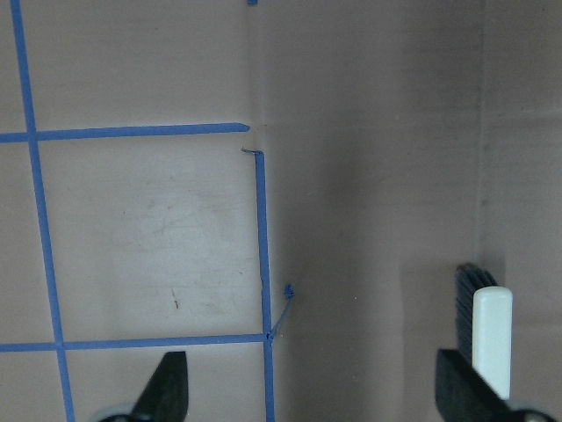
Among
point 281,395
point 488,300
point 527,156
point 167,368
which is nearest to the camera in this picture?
point 167,368

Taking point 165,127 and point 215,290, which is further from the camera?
point 215,290

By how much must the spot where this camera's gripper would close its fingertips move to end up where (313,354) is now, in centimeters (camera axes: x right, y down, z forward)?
(2.2, 10.9, 31.6)

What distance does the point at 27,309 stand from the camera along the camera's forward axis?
0.47m

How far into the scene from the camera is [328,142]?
1.441 feet

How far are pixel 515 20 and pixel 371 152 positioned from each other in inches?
7.83

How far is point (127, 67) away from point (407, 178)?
0.32m

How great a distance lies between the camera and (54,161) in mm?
440

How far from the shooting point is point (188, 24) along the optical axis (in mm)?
419

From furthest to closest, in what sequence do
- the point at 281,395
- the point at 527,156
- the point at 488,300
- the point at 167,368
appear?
1. the point at 281,395
2. the point at 527,156
3. the point at 488,300
4. the point at 167,368

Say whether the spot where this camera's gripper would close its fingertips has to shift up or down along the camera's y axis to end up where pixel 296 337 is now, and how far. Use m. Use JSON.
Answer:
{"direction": "down", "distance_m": 0.087}

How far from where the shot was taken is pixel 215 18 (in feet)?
1.37

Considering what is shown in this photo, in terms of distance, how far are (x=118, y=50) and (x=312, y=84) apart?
204 millimetres

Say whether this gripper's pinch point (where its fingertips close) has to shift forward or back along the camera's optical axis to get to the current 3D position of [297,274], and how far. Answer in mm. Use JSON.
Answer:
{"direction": "forward", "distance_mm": 301}

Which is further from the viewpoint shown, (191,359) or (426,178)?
(191,359)

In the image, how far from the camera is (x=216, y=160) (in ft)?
1.45

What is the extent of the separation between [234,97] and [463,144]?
9.87 inches

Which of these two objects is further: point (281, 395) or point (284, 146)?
point (281, 395)

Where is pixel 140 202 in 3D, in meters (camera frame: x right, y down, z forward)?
(-0.157, -0.011, 0.448)

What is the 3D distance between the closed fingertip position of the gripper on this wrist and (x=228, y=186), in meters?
0.31

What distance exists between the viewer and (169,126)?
43.5 centimetres

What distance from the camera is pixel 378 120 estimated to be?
0.44 metres

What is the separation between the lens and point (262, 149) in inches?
17.31

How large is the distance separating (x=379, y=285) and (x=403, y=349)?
8.4cm

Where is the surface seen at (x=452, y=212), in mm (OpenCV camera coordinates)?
(188, 0, 452)

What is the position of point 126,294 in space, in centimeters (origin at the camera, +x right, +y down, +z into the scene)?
(-17.8, 9.4, 46.4)

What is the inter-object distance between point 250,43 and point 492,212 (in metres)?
0.32
